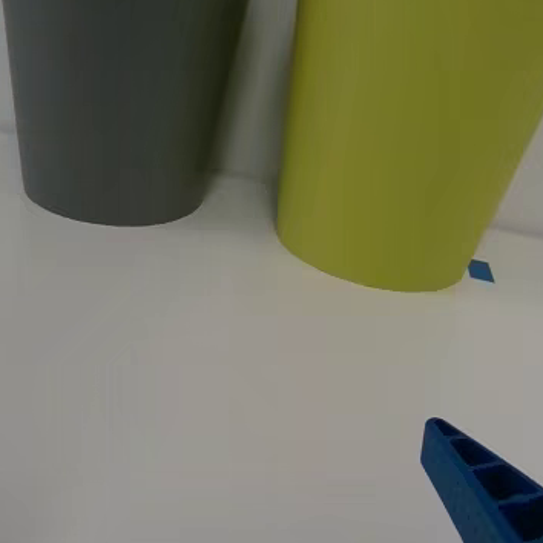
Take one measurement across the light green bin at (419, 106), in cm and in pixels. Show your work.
Actual size ≈ 16.6 cm
Edges: (288, 95), (540, 119)
Size in pixels = √((540 - 288)² + (119 - 95)²) = 253 px
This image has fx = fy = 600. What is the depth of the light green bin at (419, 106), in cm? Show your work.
Distance = focal length · actual size / size in pixels = 600 · 16.6 / 253 = 39.4 cm
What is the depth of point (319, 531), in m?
0.242
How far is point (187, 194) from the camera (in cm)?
49.6
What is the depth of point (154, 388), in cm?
30.8
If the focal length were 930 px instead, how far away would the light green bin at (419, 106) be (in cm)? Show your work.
Distance = focal length · actual size / size in pixels = 930 · 16.6 / 253 = 61.0 cm
